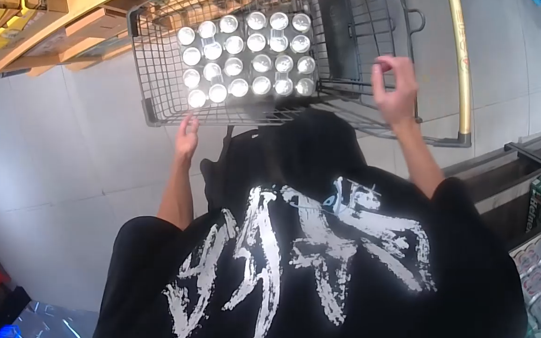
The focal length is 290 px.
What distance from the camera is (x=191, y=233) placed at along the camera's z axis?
0.364 meters

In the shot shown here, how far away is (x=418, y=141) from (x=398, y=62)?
0.471 ft

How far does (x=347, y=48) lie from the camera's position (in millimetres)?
681

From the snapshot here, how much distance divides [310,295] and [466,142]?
0.488 m

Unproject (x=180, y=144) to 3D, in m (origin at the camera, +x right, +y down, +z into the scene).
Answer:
(-0.218, -0.057, 0.670)

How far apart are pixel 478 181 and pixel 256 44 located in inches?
53.45

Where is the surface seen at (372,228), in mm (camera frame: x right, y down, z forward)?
(123, 73, 326)

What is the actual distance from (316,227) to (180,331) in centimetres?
18.6

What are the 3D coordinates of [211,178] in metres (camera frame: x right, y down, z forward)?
(-0.124, 0.022, 0.595)

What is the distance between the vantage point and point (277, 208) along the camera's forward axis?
0.345m

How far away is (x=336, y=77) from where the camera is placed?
2.486 feet

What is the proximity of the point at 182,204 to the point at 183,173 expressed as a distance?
0.325ft

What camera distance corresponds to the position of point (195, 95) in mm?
807

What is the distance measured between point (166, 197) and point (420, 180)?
459mm

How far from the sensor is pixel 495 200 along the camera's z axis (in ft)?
3.463

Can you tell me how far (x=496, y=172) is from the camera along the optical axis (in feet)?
4.141

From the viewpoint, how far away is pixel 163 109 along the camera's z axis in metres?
0.864

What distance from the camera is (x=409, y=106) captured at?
45.4 cm
